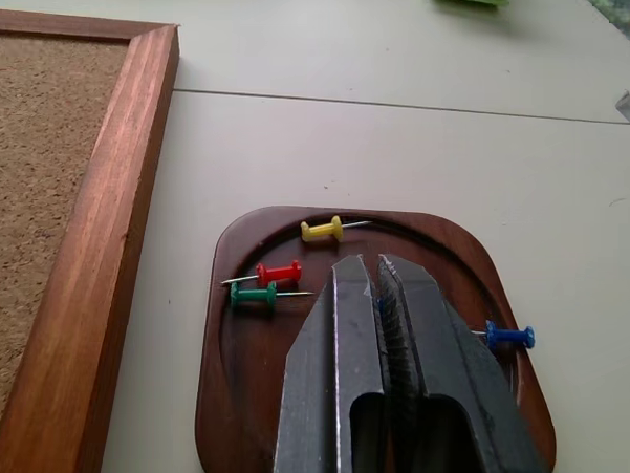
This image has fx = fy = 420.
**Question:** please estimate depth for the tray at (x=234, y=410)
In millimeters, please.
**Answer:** 106 mm

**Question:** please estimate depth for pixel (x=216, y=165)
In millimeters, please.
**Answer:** 164 mm

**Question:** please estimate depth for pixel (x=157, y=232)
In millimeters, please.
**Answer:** 139 mm

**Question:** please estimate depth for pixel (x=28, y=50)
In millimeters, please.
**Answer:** 176 mm

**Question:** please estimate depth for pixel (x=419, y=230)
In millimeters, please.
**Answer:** 149 mm

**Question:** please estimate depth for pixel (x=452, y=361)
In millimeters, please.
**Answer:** 63 mm

